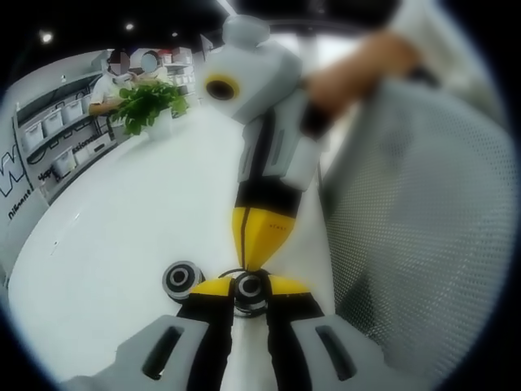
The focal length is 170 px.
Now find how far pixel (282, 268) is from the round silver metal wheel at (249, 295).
4.8 centimetres.

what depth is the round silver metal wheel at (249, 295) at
12.3 centimetres.

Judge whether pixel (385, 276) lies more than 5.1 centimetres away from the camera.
Yes.

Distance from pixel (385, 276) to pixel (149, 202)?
36.4 centimetres.

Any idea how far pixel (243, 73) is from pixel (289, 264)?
17.1 centimetres.

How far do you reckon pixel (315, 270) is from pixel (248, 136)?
14.5 centimetres.

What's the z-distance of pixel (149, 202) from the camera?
27.9 centimetres.

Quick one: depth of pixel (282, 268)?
16.0 centimetres.

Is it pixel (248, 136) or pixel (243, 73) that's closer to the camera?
Pixel (243, 73).

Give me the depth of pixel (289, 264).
16.2 centimetres.

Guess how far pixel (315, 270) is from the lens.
15.2 centimetres.

